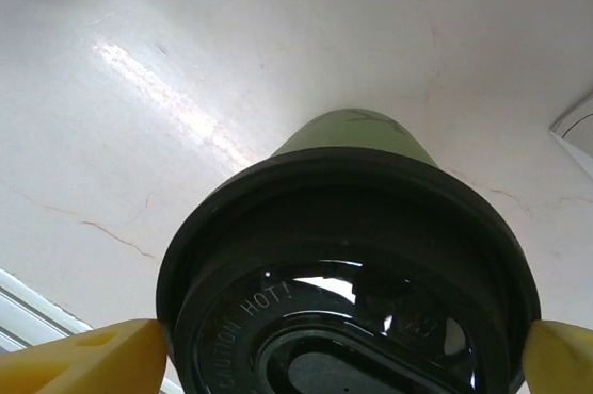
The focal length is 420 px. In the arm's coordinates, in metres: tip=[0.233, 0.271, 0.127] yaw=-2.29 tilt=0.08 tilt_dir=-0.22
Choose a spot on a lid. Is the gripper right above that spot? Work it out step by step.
Lid: at (352, 288)
Spot straight below the gripper: (345, 341)
Offset right in the picture ≈ 0.002 m
Offset up in the picture ≈ 0.020 m
Picture right, in the arm's axes = (cos(yaw), sin(yaw)) = (cos(-2.29), sin(-2.29)) = (-0.659, -0.752)
Picture up, in the arm's axes = (-sin(yaw), cos(yaw)) = (0.752, -0.659)
Move = offset right · picture right + offset up · picture up = 0.002 · (-0.659, -0.752) + 0.020 · (0.752, -0.659) = (0.014, -0.015) m
Goal = tip + move = (0.233, 0.271) + (0.014, -0.015) = (0.247, 0.256) m
Distance to move = √(0.014² + (-0.015)²) = 0.021 m
Lined up (within 0.02 m)? 0.021 ≥ 0.02, so no
